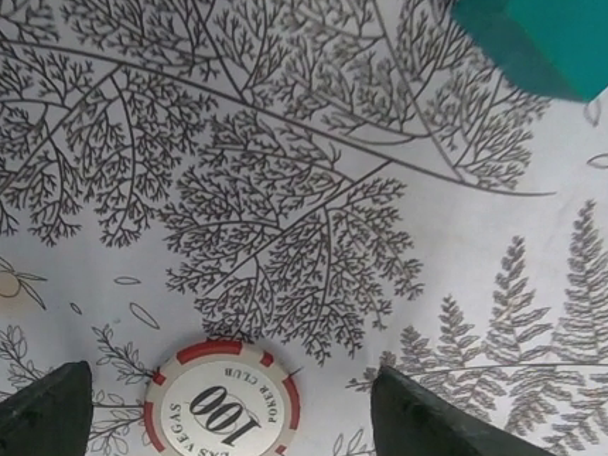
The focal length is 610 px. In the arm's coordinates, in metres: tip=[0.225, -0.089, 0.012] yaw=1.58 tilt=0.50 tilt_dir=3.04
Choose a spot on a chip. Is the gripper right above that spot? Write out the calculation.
Chip: pixel (221, 400)
Going straight down, the gripper lands at: (224, 366)
Error right in the image ≈ -0.001 m
Error up in the image ≈ -0.010 m
Image right, in the arm's axes = (cos(yaw), sin(yaw)) = (cos(1.58), sin(1.58)) = (-0.009, 1.000)
Image up, in the arm's axes = (-sin(yaw), cos(yaw)) = (-1.000, -0.009)
Move = error right * image right + error up * image up = -0.001 * (-0.009, 1.000) + (-0.010) * (-1.000, -0.009) = (0.010, -0.001) m
Target = tip + move = (0.225, -0.089) + (0.010, -0.001) = (0.235, -0.090) m
Length of the move = sqrt(0.010^2 + (-0.001)^2) = 0.010 m
Lined up (within 0.02 m)? 0.010 < 0.02, so yes
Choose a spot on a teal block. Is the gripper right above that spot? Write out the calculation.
Teal block: pixel (563, 13)
Going straight down, the gripper lands at: (224, 366)
Error right in the image ≈ 0.056 m
Error up in the image ≈ 0.079 m
Image right, in the arm's axes = (cos(yaw), sin(yaw)) = (cos(1.58), sin(1.58)) = (-0.009, 1.000)
Image up, in the arm's axes = (-sin(yaw), cos(yaw)) = (-1.000, -0.009)
Move = error right * image right + error up * image up = 0.056 * (-0.009, 1.000) + 0.079 * (-1.000, -0.009) = (-0.080, 0.055) m
Target = tip + move = (0.225, -0.089) + (-0.080, 0.055) = (0.145, -0.034) m
Length of the move = sqrt((-0.080)^2 + 0.055^2) = 0.097 m
Lined up (within 0.02 m)? 0.097 >= 0.02, so no
